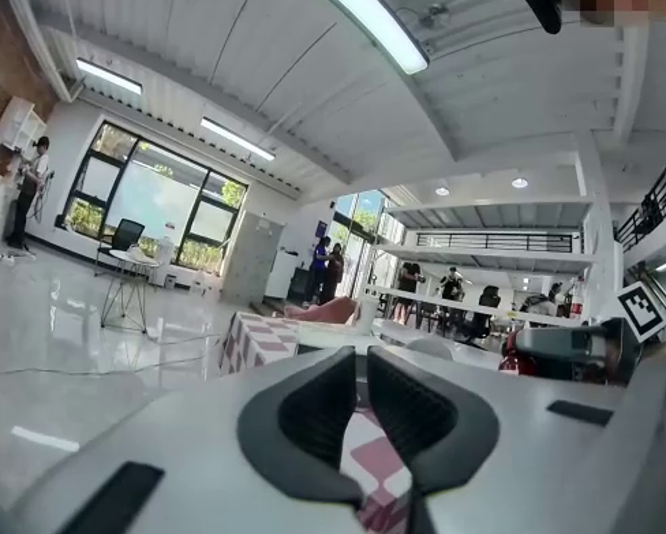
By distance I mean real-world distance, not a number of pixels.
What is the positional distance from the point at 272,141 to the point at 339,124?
1378 millimetres

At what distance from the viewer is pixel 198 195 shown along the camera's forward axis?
3912 millimetres

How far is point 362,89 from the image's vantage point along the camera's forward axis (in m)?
1.700

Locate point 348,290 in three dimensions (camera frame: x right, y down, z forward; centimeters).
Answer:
(46.6, 70.8, 622.5)

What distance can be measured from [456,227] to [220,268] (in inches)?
182.31

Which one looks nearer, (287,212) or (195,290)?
(195,290)

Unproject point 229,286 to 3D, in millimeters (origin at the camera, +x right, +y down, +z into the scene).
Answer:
(-2091, 407, 4052)

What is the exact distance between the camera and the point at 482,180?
5.844 meters

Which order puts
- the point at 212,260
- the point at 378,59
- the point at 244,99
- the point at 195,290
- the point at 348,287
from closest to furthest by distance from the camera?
1. the point at 378,59
2. the point at 244,99
3. the point at 195,290
4. the point at 212,260
5. the point at 348,287

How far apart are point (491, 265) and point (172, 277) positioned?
494.3 centimetres

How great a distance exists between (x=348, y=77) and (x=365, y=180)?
1914mm

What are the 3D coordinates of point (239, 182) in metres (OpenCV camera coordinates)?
(-2.208, -1.915, 4.409)

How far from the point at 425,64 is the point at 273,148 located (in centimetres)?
303.5

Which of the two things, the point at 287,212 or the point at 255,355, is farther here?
the point at 287,212

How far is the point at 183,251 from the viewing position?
3907 millimetres

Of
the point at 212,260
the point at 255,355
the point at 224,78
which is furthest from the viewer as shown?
the point at 212,260

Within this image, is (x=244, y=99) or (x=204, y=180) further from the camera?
(x=204, y=180)

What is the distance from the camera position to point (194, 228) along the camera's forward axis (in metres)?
4.004

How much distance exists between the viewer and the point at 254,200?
4.585 m

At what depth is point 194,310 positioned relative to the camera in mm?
2937

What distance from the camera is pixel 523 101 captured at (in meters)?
1.082

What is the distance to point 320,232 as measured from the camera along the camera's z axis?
569.1 cm

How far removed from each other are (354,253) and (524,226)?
4.850m
